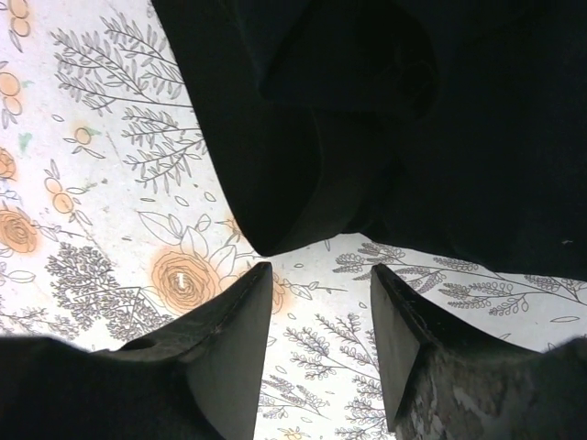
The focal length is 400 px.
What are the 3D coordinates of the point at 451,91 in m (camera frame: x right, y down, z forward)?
(0.047, -0.038, 0.115)

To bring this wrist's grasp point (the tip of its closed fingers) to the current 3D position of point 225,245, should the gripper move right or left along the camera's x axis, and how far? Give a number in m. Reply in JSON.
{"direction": "left", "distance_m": 0.043}

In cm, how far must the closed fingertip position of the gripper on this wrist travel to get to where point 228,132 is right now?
6.6

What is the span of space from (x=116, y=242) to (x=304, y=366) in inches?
4.70

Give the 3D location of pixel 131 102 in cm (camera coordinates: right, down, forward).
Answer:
(-7.2, -5.3, 18.5)

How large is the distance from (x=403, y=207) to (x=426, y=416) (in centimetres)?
8.7

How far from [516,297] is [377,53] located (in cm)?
12.3

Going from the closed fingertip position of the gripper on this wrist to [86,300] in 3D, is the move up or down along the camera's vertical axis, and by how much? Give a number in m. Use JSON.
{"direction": "down", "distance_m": 0.028}

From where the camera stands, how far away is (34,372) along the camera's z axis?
3.5cm

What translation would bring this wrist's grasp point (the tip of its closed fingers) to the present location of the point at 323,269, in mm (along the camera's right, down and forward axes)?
(4, 4, 39)

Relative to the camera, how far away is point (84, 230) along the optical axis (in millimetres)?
220

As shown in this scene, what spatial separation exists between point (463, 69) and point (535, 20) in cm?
2.4

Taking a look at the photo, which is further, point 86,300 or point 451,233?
point 86,300

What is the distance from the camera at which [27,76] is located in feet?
0.64

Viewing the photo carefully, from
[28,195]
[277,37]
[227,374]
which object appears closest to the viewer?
[227,374]

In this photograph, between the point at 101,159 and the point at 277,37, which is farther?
the point at 101,159

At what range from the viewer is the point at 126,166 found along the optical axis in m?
0.20

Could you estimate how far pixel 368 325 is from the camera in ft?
0.63

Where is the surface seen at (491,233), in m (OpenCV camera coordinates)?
(0.066, 0.004, 0.128)

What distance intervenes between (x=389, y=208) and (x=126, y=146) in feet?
0.42

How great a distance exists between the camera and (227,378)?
0.08m

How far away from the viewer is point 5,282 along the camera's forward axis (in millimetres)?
254

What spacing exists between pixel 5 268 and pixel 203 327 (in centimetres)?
22.3

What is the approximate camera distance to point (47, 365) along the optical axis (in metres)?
0.04

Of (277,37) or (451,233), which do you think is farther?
(451,233)

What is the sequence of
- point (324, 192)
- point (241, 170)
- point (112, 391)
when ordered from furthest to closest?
point (241, 170), point (324, 192), point (112, 391)

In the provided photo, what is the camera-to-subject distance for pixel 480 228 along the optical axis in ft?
0.42
